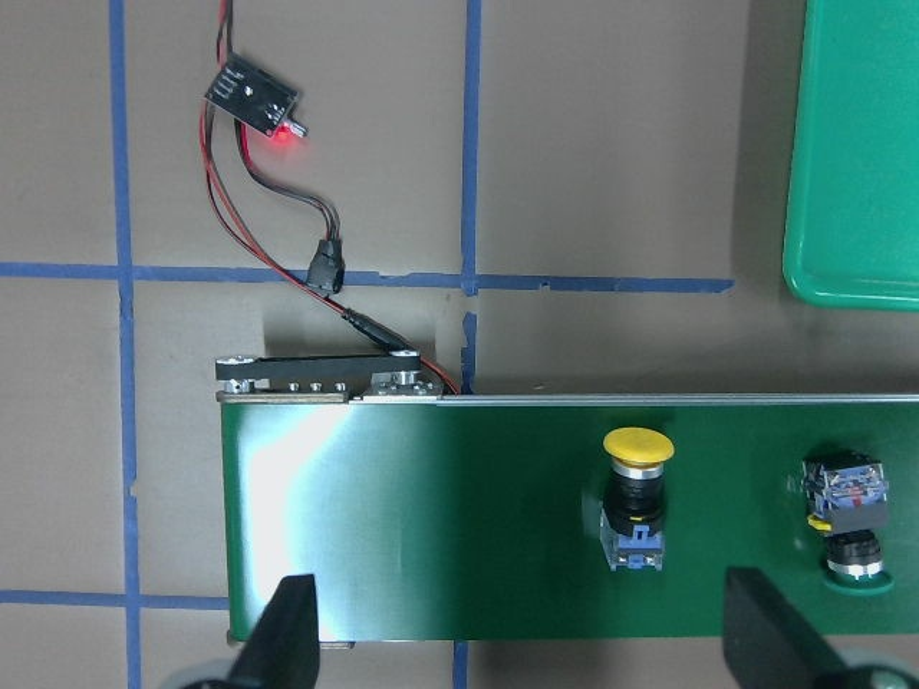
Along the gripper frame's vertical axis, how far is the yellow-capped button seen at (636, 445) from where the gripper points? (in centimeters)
You'd move 2.7 centimeters down.
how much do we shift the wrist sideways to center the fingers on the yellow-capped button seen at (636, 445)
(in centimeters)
Probably 8.8 centimeters right.
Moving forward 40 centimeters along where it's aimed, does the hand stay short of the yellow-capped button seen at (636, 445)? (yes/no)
no
